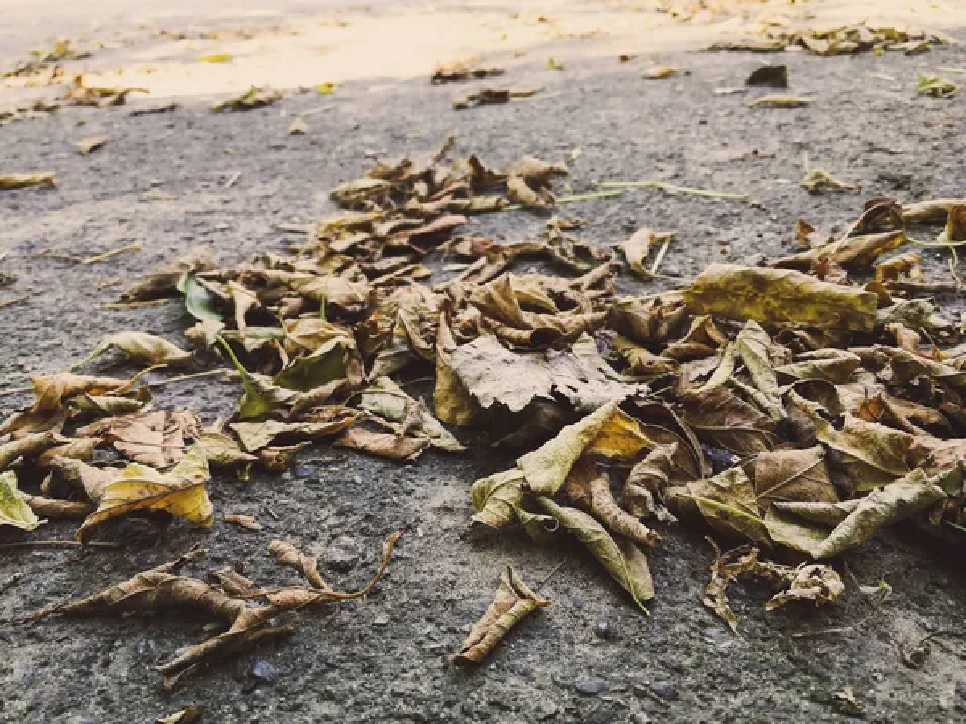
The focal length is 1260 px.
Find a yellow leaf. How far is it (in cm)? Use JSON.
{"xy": [156, 493], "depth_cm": 49.4}
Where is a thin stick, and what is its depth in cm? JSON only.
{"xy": [675, 189], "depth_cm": 79.6}
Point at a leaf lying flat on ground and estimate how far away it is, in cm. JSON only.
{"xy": [780, 298], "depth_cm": 58.2}
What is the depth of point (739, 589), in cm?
46.3
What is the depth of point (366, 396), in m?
0.575
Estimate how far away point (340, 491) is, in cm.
52.2
